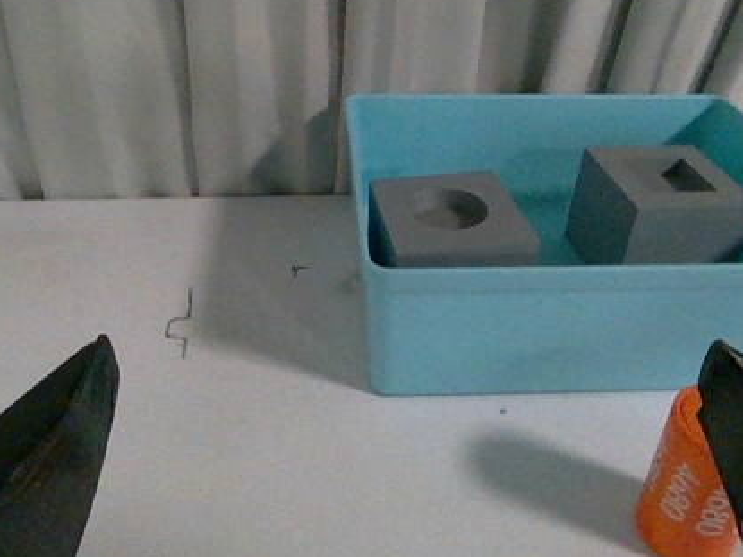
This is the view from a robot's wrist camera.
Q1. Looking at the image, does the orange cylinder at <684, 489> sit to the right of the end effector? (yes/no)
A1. Yes.

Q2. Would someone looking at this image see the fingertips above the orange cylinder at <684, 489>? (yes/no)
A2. Yes.

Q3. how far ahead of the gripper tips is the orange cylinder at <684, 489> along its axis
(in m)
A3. 0.135 m forward.

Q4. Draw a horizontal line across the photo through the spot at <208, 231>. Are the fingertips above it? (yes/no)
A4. No.

